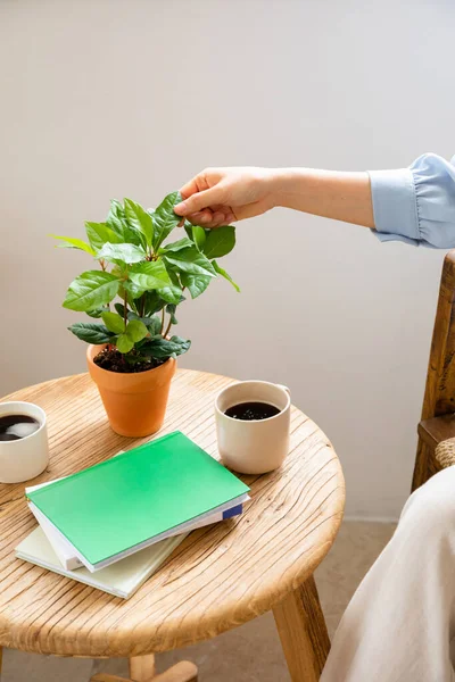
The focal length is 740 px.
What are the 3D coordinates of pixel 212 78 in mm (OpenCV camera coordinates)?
(-30, -511, 1438)

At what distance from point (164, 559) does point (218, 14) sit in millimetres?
1039

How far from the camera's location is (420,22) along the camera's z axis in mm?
1385

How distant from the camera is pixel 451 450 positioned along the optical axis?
1.11m

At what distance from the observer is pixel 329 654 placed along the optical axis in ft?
2.90

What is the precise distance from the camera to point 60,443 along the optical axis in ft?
3.28

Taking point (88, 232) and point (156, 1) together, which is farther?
point (156, 1)

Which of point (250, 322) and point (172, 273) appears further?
point (250, 322)

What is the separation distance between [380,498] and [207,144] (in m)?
0.97

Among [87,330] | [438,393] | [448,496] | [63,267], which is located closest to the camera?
[448,496]

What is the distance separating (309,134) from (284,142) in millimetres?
52

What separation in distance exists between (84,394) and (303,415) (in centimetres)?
33

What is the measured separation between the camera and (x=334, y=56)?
1.41 meters

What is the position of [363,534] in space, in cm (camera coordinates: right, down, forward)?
(33, 47, 180)

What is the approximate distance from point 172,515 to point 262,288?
88 cm

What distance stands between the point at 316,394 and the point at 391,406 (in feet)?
0.59

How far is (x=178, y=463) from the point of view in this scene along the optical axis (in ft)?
2.98

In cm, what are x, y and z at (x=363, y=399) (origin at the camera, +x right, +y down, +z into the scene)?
(32, 14, 174)

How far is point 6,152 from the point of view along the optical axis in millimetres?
1523

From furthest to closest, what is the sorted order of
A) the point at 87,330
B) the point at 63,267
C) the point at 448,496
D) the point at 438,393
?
the point at 63,267, the point at 438,393, the point at 87,330, the point at 448,496

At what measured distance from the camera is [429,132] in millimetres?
1462

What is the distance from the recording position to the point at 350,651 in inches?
33.5
